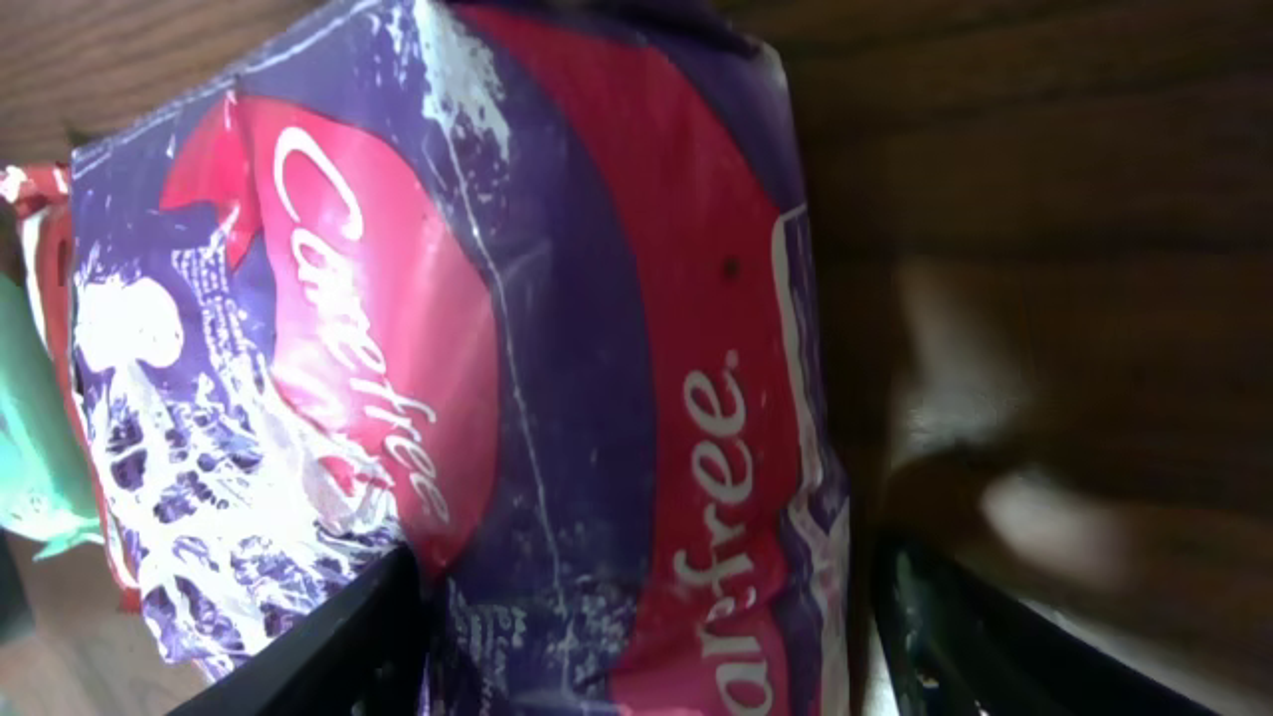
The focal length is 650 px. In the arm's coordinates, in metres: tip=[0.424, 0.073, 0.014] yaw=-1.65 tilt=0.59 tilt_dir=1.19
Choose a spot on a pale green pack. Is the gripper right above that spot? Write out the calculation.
Pale green pack: pixel (46, 488)
Where the gripper would land: (629, 592)
Offset right in the image ~ -0.262 m
Offset up in the image ~ -0.055 m (measured parallel to the ground, though from here the point appears above the landing spot)
Image right, in the arm's axes = (cos(yaw), sin(yaw)) = (cos(-1.65), sin(-1.65)) = (-0.079, -0.997)
Image up, in the arm's axes = (-sin(yaw), cos(yaw)) = (0.997, -0.079)
Move = offset right * image right + offset up * image up = -0.262 * (-0.079, -0.997) + (-0.055) * (0.997, -0.079) = (-0.034, 0.266) m
New position = tip + move = (0.424, 0.073) + (-0.034, 0.266) = (0.390, 0.339) m
Distance to move = sqrt((-0.034)**2 + 0.266**2) = 0.268 m
Lined up (within 0.02 m)? 0.268 >= 0.02, so no
